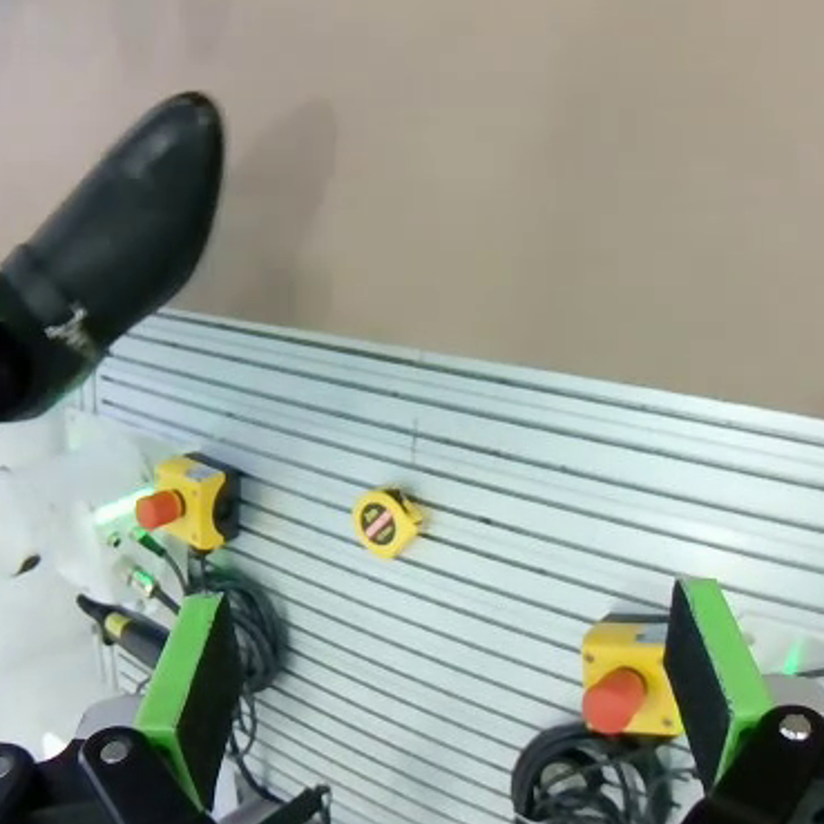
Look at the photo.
the tape measure seen at (387,519) how wide
Roughly is fine.
about 0.06 m

So how far away from us is the tape measure seen at (387,519) in this picture? Roughly is fine.
about 0.70 m

